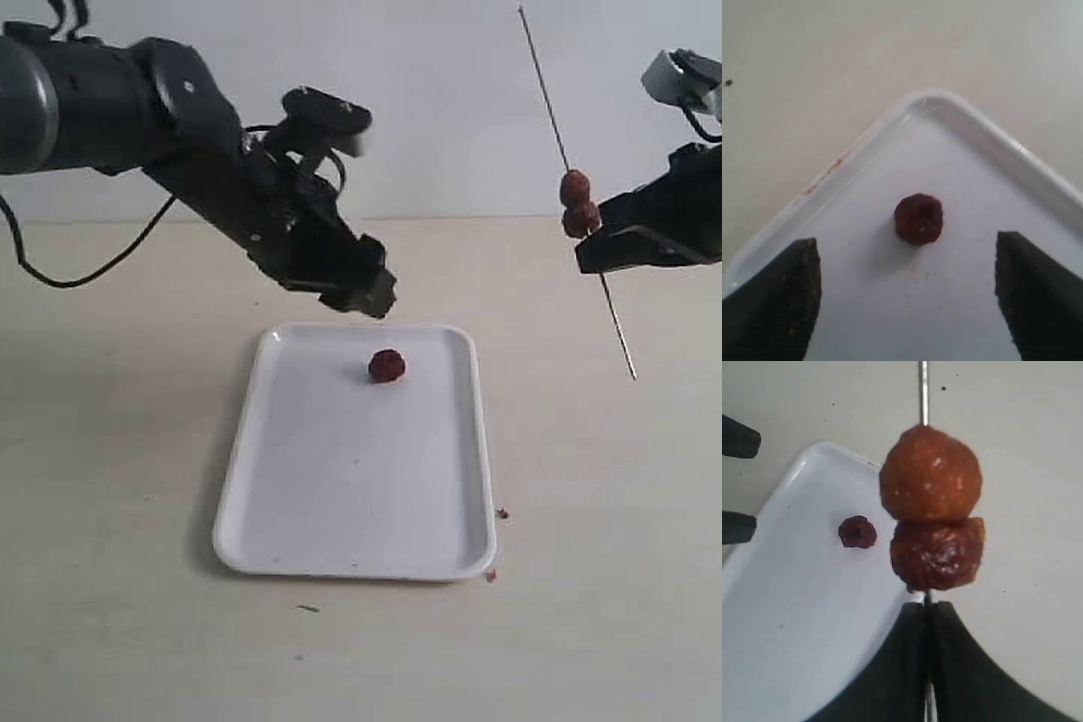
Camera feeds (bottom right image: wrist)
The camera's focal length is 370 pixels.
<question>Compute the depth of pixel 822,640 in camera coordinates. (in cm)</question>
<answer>Approximately 29.5 cm.</answer>
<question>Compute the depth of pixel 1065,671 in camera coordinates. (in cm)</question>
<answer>Maybe 21.9 cm.</answer>
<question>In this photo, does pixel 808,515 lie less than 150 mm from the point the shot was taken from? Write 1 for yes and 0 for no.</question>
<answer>0</answer>
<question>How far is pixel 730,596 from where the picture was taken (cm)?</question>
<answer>It's 35.0 cm away.</answer>
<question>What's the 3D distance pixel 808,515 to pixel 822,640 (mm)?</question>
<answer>About 114 mm, straight-line.</answer>
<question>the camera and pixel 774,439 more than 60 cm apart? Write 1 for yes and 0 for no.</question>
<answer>0</answer>
